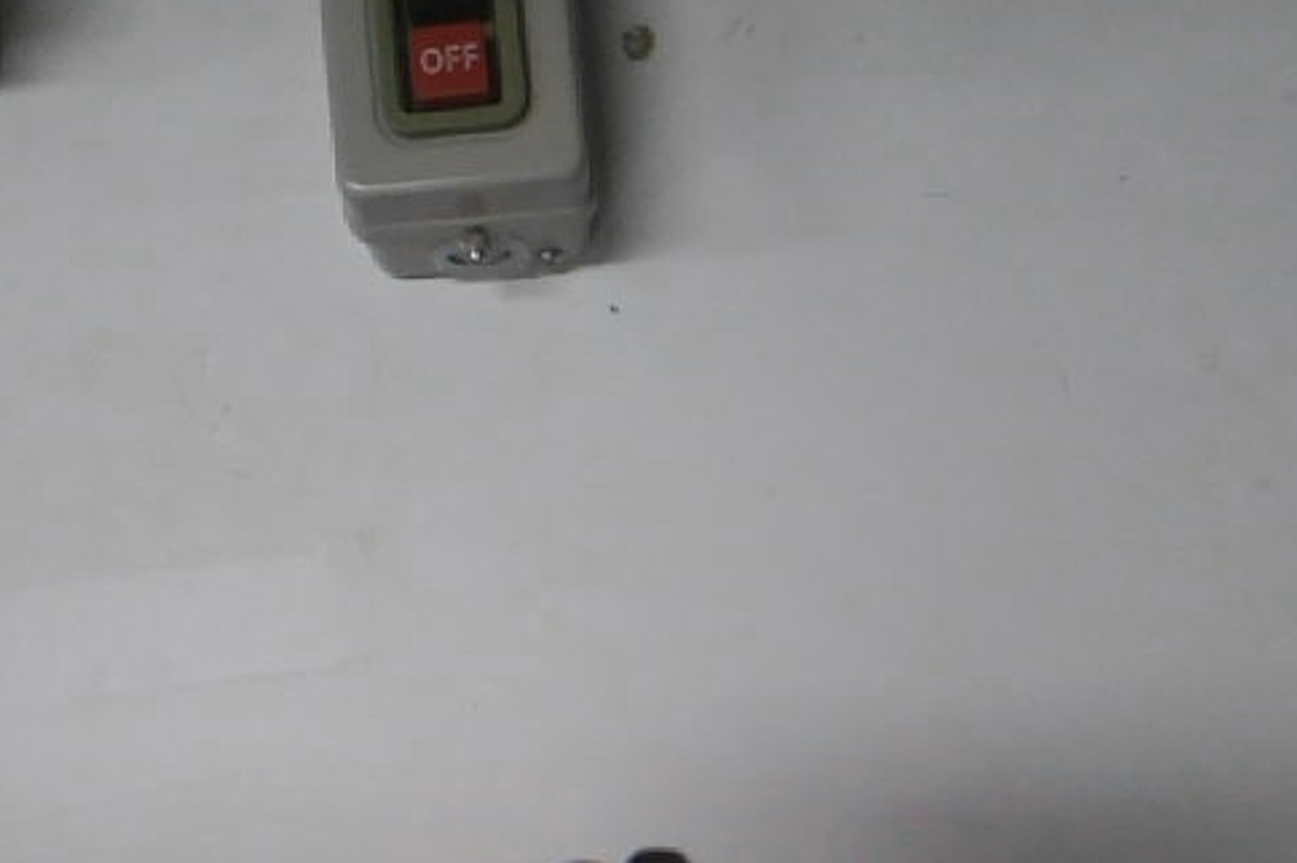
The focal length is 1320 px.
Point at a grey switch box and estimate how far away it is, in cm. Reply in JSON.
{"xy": [462, 162], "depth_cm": 29.7}
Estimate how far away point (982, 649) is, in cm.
32.8
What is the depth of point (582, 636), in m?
0.33
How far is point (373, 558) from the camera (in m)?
0.33
